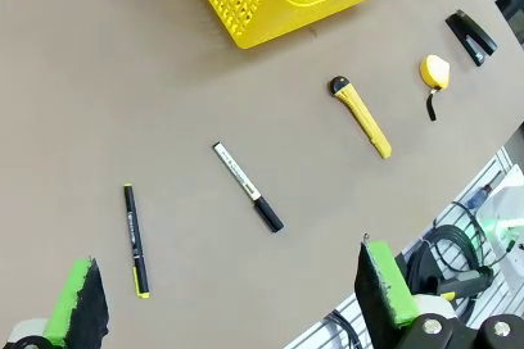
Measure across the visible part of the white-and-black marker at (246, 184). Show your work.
Real size: about 13.8 cm
Endpoints: (217, 142), (279, 230)
Size in pixels = sqrt((279 - 217)^2 + (230 - 142)^2) = 108 px
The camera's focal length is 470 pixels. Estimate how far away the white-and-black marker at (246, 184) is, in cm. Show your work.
Distance from the camera = focal length * real size / size in pixels = 470 * 13.8 / 108 = 60.1 cm
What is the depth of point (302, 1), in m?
0.472
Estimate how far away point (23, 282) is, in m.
0.473
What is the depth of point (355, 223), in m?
0.616
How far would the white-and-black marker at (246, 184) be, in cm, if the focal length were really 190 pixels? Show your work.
Distance from the camera = focal length * real size / size in pixels = 190 * 13.8 / 108 = 24.3 cm
